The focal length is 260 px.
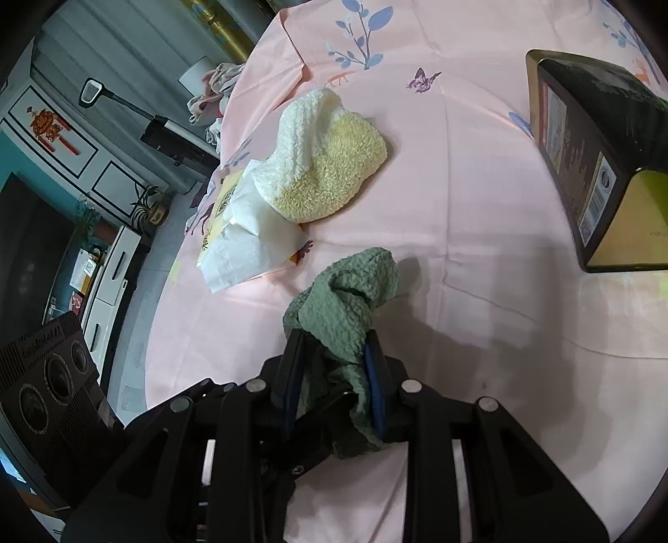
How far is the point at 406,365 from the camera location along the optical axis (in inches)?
5.57

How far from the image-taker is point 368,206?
0.214 m

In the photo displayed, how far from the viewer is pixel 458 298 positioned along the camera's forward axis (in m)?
0.145

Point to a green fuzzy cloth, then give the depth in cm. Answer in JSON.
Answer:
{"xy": [347, 305], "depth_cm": 11.1}

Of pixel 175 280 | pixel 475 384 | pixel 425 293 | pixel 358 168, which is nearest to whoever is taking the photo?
pixel 475 384

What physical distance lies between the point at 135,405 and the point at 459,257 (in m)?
1.910

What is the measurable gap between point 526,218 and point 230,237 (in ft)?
0.716

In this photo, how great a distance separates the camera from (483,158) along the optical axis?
0.584 ft

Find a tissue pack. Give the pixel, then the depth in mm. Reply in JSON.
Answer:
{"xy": [246, 247], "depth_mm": 182}

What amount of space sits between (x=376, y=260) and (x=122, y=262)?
2172 mm

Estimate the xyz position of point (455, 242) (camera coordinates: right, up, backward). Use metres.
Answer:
(0.082, 0.021, -0.161)

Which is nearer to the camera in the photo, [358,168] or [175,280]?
[358,168]

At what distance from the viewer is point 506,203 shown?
153 millimetres

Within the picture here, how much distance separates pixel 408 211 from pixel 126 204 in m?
2.450

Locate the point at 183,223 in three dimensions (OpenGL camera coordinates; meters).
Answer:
(-1.103, 0.365, -1.597)

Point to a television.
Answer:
[42, 251]

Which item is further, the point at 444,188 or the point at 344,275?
the point at 444,188

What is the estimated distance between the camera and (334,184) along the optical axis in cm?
20.5

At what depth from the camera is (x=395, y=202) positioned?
0.202 meters

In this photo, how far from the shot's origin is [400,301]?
0.163 m
